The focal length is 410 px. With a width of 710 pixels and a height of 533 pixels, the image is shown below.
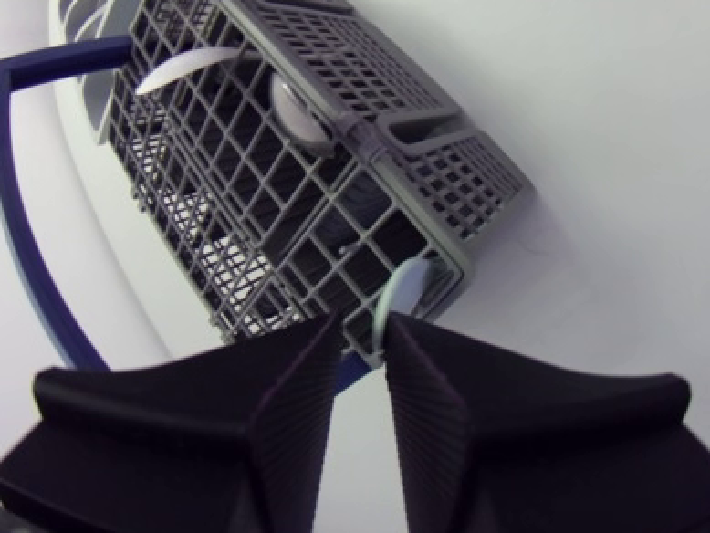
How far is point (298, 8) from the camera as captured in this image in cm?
17.6

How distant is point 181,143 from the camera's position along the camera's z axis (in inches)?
7.30

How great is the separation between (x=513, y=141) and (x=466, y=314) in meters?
0.12

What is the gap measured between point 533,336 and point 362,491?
313 millimetres

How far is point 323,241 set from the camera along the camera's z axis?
15.4 cm

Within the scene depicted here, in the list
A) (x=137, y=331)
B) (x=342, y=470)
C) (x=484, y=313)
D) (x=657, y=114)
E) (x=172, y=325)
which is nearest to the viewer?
(x=657, y=114)

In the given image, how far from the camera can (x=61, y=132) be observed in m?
0.66

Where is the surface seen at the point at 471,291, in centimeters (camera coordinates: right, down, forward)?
(7.6, 1.7, 26.2)

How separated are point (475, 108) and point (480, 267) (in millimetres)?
98

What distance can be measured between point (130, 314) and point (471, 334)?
0.57 metres

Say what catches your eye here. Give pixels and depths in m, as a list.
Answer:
- pale green utensil (398, 294): 0.125 m

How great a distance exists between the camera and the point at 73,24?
403 millimetres

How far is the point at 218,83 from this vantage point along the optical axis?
0.16 meters

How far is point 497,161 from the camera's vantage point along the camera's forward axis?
19.8cm

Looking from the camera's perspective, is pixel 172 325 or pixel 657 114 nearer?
pixel 657 114

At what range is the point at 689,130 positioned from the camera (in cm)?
15.0

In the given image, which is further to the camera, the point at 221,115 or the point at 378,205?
the point at 221,115

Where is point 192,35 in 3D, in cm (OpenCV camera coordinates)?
(-7.7, -10.5, 16.0)
